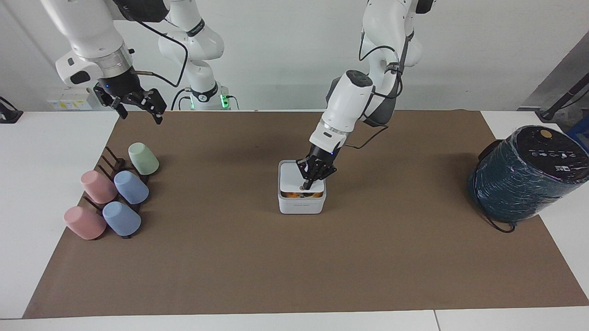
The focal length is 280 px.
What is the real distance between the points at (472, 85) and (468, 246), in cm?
151.7
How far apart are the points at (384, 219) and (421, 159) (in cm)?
31.8
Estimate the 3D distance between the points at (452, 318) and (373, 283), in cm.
22.5
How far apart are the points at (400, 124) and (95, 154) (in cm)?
122.4
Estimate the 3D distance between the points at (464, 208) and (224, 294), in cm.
83.8
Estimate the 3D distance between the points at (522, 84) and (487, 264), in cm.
176.0
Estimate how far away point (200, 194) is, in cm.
99.2
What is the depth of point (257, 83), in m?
1.900
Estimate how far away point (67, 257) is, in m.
0.852
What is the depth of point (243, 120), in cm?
121.1
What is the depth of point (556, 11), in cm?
157.2
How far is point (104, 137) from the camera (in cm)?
113.1
